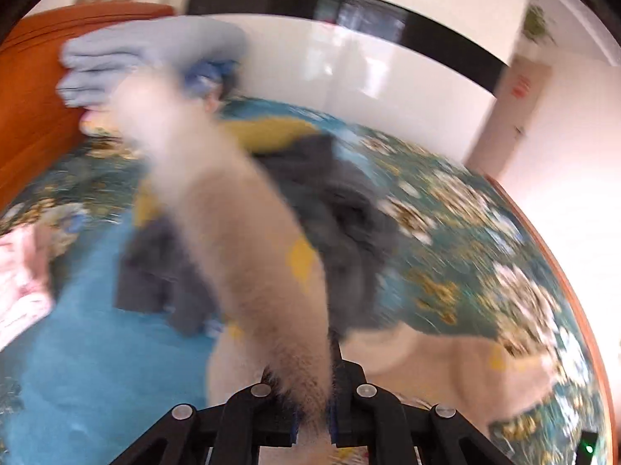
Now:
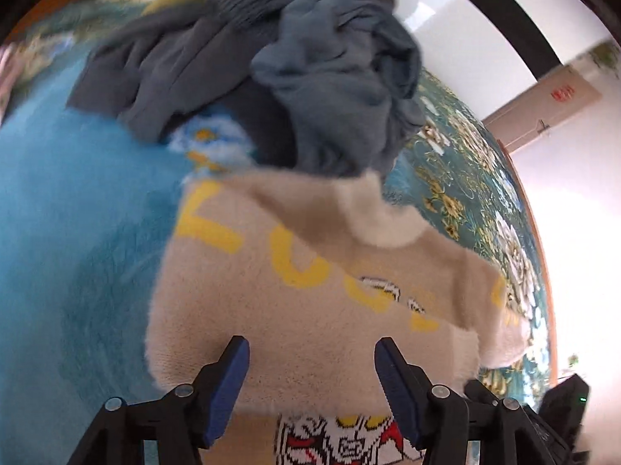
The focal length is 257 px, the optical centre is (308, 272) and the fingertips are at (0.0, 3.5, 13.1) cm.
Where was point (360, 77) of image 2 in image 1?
[329, 255]
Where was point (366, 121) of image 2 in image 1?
[341, 294]
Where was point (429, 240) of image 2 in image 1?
[423, 344]
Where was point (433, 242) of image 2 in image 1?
[427, 345]
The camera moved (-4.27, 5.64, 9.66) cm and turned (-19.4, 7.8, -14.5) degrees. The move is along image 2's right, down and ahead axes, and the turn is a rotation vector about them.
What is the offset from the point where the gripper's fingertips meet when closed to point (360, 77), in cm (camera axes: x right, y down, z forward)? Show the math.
In image 1: (329, 255)
Lens distortion: too large to triangulate
Depth by eye ~ 17.3 cm
Right of the camera ~ 4.6 cm
Down from the camera ~ -17.0 cm
From the fingertips = (right, down, depth) - fingertips = (4.6, -17.0, 17.3) - (0.0, 3.5, 13.1) = (4.6, -20.5, 4.2) cm
Would closing now pinch that exact spot? no
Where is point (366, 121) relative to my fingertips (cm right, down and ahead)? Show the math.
In image 1: (341, 294)
Lens distortion: too large to triangulate
Depth by eye ~ 18.0 cm
Right of the camera ~ 4.8 cm
Down from the camera ~ -12.4 cm
From the fingertips = (right, down, depth) - fingertips = (4.8, -12.4, 18.0) - (0.0, 3.5, 13.1) = (4.8, -15.9, 4.9) cm
Would closing now pinch that exact spot? no
